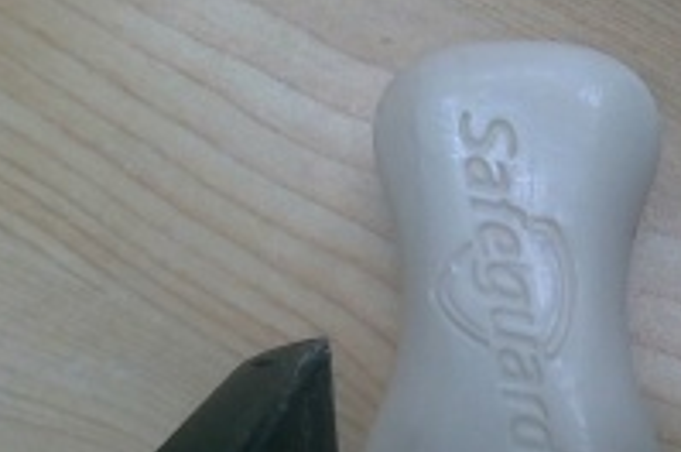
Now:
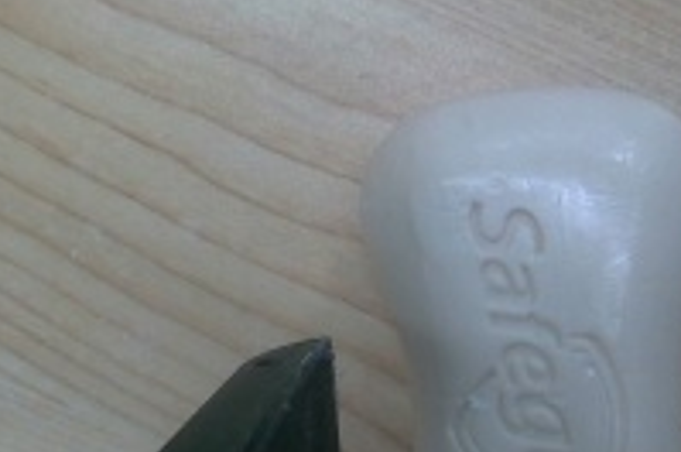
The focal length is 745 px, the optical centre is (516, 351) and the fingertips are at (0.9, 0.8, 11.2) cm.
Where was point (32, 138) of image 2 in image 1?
[103, 71]
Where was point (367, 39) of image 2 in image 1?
[390, 11]
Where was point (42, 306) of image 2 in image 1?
[95, 208]
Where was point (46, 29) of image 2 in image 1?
out of view
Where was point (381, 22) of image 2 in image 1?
out of view
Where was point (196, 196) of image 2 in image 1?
[235, 126]
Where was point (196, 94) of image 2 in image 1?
[243, 44]
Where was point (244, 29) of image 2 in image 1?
out of view
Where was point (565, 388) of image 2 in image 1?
[527, 261]
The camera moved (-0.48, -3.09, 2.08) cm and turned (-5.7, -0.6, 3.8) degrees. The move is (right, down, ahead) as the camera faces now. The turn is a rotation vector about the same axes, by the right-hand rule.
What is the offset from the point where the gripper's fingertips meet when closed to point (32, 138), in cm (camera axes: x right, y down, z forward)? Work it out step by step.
Match in image 1: (103, 71)
Lens distortion: small
Corrected for the turn = (103, 71) rotated by (5.7, 0.6, -3.8) degrees = (75, 14)
Parallax in y = 14 - 138 = -124 px
Pixels from centre = 14 - 351 = -337 px
Depth = (focal length * move down - pixels from centre * move ahead) / parallax = (745 * (-3.09) - (-337) * 2.08) / (-124) = (-2302.05 - (-700.96)) / (-124) = -1601.09 / (-124) = 12.9 cm
Right of the camera = (x - centre x) * depth / focal length = (32 - 516) * 12.9 / 745 = -8.4 cm
Down from the camera = (y - centre y) * depth / focal length = (138 - 351) * 12.9 / 745 = -3.7 cm
From the fingertips = (right, down, depth) - fingertips = (-8.4, -3.7, 12.9) - (0.9, 0.8, 11.2) = (-9.3, -4.5, 1.7) cm
Would the fingertips close on that exact spot? no
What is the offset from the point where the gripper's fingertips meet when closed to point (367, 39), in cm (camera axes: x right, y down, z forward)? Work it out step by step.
Match in image 1: (390, 11)
Lens distortion: small
Corrected for the turn = (390, 11) rotated by (5.7, 0.6, -3.8) degrees = (366, -73)
Parallax in y = -73 - 39 = -112 px
Pixels from centre = -73 - 351 = -424 px
Depth = (focal length * move down - pixels from centre * move ahead) / parallax = (745 * (-3.09) - (-424) * 2.08) / (-112) = (-2302.05 - (-881.92)) / (-112) = -1420.13 / (-112) = 12.7 cm
Right of the camera = (x - centre x) * depth / focal length = (367 - 516) * 12.7 / 745 = -2.5 cm
Down from the camera = (y - centre y) * depth / focal length = (39 - 351) * 12.7 / 745 = -5.3 cm
From the fingertips = (right, down, depth) - fingertips = (-2.5, -5.3, 12.7) - (0.9, 0.8, 11.2) = (-3.4, -6.1, 1.5) cm
Would the fingertips close on that exact spot? no
